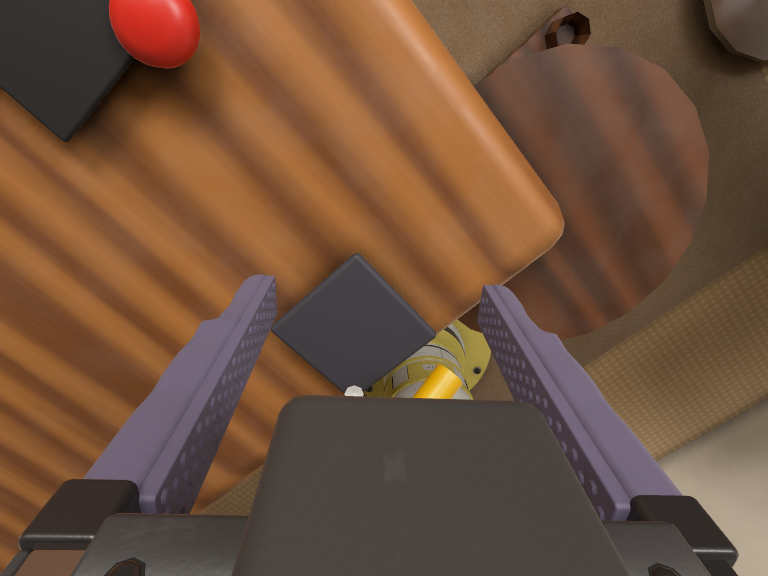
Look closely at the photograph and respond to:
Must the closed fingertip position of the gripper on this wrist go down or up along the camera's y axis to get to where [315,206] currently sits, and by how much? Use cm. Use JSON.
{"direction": "up", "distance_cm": 6.2}

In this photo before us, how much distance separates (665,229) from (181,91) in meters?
0.399

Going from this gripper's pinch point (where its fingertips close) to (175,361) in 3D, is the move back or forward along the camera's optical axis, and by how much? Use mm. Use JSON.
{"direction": "back", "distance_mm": 61}

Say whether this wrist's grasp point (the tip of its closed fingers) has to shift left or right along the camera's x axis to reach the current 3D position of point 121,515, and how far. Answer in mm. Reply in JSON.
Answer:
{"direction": "left", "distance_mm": 34}

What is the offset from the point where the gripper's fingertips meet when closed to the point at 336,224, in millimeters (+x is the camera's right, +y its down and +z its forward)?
(-32, -50, 134)

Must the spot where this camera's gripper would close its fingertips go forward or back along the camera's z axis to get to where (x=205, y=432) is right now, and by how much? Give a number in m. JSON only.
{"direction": "back", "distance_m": 0.074}

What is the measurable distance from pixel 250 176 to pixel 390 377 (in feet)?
2.572

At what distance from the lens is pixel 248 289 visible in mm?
148

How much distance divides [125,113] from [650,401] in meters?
1.565

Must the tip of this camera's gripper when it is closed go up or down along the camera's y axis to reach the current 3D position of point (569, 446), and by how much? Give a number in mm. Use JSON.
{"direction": "down", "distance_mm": 31}

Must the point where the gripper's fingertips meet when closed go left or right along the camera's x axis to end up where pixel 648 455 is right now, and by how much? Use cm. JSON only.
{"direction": "right", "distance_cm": 5.7}

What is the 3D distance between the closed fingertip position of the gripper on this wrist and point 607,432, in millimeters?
96

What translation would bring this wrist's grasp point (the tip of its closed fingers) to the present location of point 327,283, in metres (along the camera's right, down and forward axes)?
(-0.038, -0.008, 0.128)

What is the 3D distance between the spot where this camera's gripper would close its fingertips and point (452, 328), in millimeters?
1000

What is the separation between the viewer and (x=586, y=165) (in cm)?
35.0

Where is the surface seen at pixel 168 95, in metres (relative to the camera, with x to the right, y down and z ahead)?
(-0.136, -0.121, 0.266)

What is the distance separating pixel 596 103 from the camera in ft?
1.086

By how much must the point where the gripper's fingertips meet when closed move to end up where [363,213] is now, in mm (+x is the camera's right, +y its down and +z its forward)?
(-13, -57, 132)

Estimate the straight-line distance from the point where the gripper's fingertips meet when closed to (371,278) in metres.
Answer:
0.128

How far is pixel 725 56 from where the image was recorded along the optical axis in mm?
948
